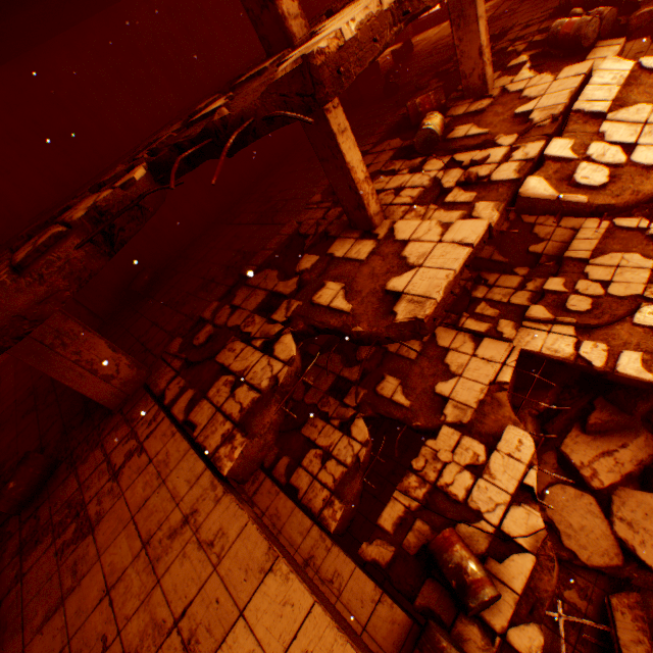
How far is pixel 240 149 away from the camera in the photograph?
2.97m

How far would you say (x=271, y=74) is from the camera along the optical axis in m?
3.54

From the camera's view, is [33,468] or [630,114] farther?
[33,468]

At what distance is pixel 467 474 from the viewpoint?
18.6 feet

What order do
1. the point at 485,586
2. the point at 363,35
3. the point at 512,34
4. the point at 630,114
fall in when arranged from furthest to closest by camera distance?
the point at 512,34
the point at 630,114
the point at 485,586
the point at 363,35

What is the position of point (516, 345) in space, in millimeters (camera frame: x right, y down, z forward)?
(3957, 392, 6789)

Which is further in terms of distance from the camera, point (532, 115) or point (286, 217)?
point (286, 217)

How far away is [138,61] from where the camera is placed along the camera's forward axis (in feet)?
30.7

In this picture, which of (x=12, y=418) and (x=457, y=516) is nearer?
(x=457, y=516)

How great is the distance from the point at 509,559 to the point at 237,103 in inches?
266

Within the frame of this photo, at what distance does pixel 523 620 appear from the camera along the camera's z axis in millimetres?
4332

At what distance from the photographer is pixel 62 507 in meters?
5.26

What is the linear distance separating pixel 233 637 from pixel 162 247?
1064 centimetres

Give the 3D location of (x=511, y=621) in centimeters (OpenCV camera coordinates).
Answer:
(248, 396, 438)

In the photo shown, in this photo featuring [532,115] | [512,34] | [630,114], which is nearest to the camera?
[630,114]

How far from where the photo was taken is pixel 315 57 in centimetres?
239

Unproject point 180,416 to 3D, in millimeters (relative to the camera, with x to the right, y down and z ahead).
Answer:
(-2407, 1484, 5367)

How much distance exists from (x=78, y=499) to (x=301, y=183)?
923 centimetres

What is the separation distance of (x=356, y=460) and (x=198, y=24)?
13426 millimetres

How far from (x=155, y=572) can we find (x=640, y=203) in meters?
7.95

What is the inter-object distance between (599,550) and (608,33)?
37.0 ft

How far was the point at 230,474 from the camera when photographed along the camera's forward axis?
4219mm

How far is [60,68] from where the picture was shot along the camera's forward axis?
27.3 feet
